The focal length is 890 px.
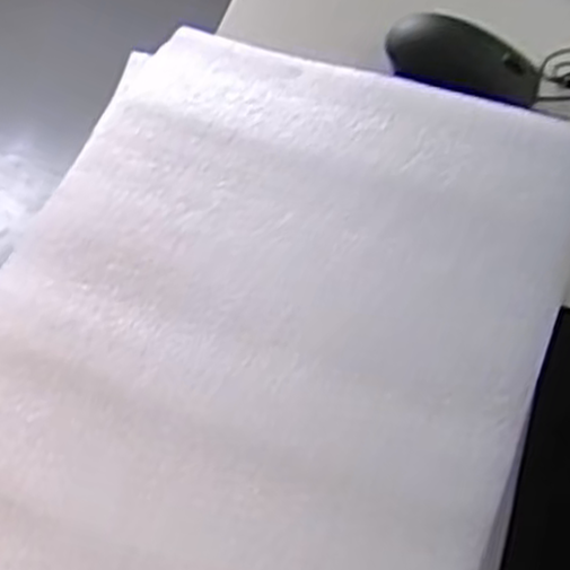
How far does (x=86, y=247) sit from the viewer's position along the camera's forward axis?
441 millimetres

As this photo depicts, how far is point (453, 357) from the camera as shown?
0.414m

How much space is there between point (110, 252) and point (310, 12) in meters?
0.769

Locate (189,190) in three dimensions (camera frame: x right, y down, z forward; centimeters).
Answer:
(-5.0, -4.9, 47.2)

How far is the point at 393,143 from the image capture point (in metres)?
0.496

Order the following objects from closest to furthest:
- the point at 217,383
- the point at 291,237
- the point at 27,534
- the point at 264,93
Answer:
the point at 27,534 < the point at 217,383 < the point at 291,237 < the point at 264,93

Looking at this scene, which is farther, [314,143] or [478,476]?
[314,143]

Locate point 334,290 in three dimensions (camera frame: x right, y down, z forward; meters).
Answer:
(0.023, 0.003, 0.435)

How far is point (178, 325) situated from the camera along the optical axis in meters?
0.417

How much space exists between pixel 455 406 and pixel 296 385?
70 millimetres

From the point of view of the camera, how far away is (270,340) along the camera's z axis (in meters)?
0.413

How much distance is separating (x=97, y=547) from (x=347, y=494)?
104 millimetres

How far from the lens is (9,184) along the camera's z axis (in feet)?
5.335

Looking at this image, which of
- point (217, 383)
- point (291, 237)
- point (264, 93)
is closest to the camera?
point (217, 383)

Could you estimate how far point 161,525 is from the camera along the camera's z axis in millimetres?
352

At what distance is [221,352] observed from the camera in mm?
409

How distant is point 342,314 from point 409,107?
0.146 meters

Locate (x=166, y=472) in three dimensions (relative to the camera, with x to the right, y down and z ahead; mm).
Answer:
(-50, 79, 368)

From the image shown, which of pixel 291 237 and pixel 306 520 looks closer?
pixel 306 520

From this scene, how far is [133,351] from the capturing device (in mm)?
406

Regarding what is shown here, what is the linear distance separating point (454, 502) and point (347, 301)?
112mm

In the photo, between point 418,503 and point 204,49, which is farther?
point 204,49

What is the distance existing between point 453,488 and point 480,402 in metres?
0.046
